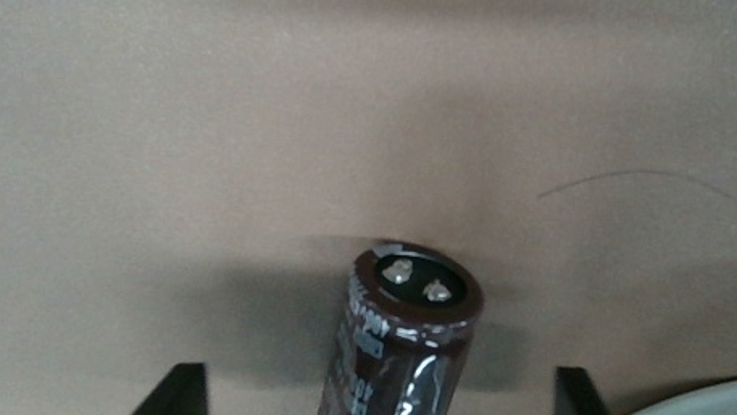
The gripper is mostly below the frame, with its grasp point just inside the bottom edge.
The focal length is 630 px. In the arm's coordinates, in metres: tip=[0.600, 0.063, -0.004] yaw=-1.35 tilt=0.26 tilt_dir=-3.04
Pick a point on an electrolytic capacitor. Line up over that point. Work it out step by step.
Electrolytic capacitor: pixel (400, 396)
Going straight down, the gripper lands at: (380, 403)
Error right in the picture: about 0.007 m
Error up in the picture: about 0.023 m
Picture right, in the arm's axes = (cos(yaw), sin(yaw)) = (cos(-1.35), sin(-1.35)) = (0.219, -0.976)
Picture up, in the arm's axes = (-sin(yaw), cos(yaw)) = (0.976, 0.219)
Move = error right * picture right + error up * picture up = 0.007 * (0.219, -0.976) + 0.023 * (0.976, 0.219) = (0.024, -0.002) m
New position = tip + move = (0.600, 0.063) + (0.024, -0.002) = (0.624, 0.061) m
Distance to move = sqrt(0.024^2 + (-0.002)^2) = 0.024 m
Lined up before moving (within 0.02 m)? 0.024 >= 0.02, so no
